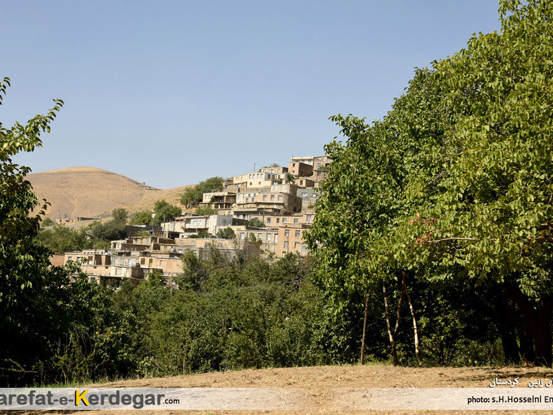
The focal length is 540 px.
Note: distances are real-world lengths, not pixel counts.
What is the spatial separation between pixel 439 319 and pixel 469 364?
7947mm

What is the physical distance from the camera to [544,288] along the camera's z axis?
15.1 m

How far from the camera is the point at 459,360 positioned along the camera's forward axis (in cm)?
3423

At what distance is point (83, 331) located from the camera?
18328mm

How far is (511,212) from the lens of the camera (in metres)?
9.19

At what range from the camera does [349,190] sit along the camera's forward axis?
1639 centimetres

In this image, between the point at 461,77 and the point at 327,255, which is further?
the point at 327,255

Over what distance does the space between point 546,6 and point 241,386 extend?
31.8ft

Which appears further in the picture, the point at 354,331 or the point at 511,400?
the point at 354,331

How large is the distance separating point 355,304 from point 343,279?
2.77 metres

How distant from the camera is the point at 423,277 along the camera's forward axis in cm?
1560

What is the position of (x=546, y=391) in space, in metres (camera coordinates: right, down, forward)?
(4.71, 3.21, 9.47)

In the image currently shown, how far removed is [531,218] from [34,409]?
9348mm

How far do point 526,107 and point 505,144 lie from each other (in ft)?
2.16

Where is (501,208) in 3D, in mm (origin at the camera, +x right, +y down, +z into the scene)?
(3799, 17, 9134)

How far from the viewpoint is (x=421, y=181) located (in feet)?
39.9

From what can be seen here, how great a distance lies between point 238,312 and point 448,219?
3623 cm

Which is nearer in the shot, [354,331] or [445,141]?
[445,141]

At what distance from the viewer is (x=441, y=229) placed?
10180 mm

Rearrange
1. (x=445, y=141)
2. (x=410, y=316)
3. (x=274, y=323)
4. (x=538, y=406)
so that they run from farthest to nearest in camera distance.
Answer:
(x=274, y=323) → (x=410, y=316) → (x=445, y=141) → (x=538, y=406)

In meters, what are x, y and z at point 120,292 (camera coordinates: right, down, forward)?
(-18.92, 10.29, 64.62)

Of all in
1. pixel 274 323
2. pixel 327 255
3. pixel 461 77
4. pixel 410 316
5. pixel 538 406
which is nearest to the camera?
pixel 538 406

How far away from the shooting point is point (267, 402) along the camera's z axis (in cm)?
929
